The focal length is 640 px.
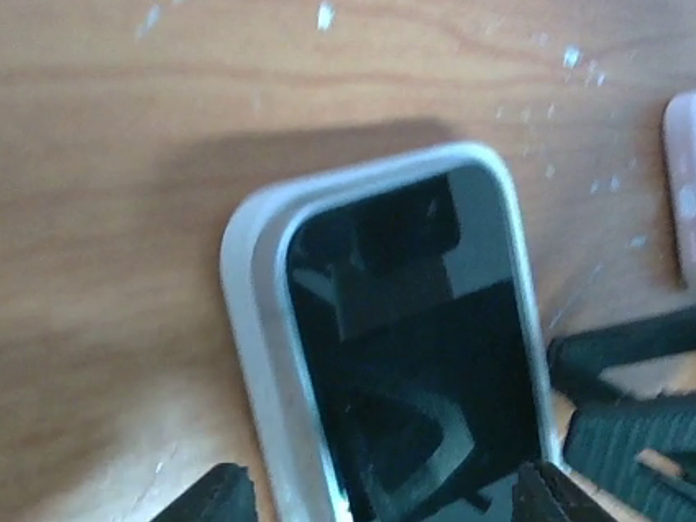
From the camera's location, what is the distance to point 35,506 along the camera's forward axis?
0.10 m

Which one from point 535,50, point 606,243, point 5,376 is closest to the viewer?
point 5,376

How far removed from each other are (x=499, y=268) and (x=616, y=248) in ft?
0.27

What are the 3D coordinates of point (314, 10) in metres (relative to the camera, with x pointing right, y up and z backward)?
(-0.007, 0.051, -0.132)

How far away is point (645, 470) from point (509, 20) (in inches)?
4.67

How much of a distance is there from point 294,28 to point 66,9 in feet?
0.14

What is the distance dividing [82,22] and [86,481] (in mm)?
73

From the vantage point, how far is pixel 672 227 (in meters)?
0.23

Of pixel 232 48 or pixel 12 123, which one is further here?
pixel 232 48

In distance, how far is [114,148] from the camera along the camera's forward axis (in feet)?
0.35

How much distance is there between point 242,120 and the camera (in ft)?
0.40

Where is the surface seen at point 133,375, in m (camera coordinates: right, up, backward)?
(-0.036, -0.019, -0.109)

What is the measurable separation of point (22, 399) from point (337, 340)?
51 millimetres

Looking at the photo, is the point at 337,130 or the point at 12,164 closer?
the point at 12,164

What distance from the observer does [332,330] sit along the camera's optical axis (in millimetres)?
116

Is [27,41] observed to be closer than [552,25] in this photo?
Yes

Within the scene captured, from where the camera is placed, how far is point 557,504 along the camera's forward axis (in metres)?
0.07

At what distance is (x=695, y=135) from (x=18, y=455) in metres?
0.22

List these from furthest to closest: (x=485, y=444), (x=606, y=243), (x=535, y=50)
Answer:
(x=606, y=243), (x=535, y=50), (x=485, y=444)

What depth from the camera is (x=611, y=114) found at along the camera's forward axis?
20.5 cm

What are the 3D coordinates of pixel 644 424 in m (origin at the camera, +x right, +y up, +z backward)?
(0.063, -0.035, -0.134)

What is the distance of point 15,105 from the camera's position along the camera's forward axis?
98 millimetres

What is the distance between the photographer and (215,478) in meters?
0.09
